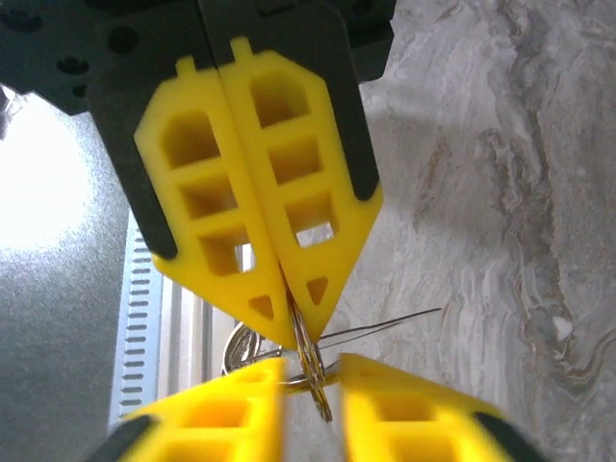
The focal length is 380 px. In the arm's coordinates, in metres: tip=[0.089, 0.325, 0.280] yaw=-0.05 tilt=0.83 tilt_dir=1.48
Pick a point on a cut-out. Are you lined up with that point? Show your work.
Cut-out: pixel (279, 96)
Where the gripper would land, going straight down: (313, 373)
Gap right in the image ≈ -0.007 m
Gap up in the image ≈ 0.052 m
Image right, in the arm's axes = (cos(yaw), sin(yaw)) = (cos(-0.05), sin(-0.05)) = (0.999, -0.050)
Image up, in the arm's axes = (-sin(yaw), cos(yaw)) = (0.050, 0.999)
Move = gap right × image right + gap up × image up = -0.007 × (0.999, -0.050) + 0.052 × (0.050, 0.999) = (-0.004, 0.052) m
Goal = tip + move = (0.089, 0.325) + (-0.004, 0.052) = (0.085, 0.377) m
Length of the move = √((-0.004)² + 0.052²) = 0.052 m
Lined up (within 0.02 m)? 0.052 ≥ 0.02, so no
